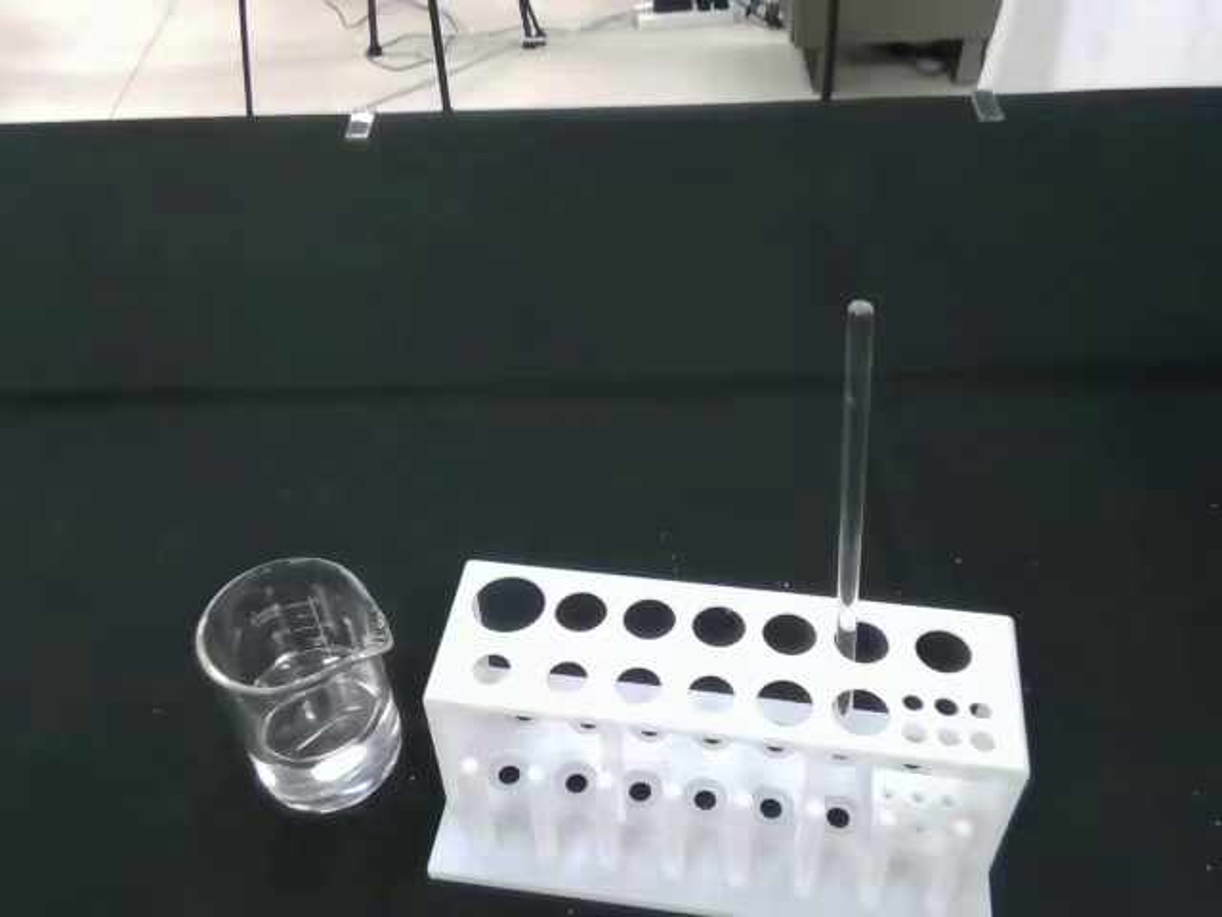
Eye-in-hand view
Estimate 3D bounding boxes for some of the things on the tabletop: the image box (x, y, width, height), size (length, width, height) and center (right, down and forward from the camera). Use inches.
1. clear glass beaker: [197, 558, 204, 254], [2.6, 2.6, 3.9], [-5.1, 4.0, 19.8] in

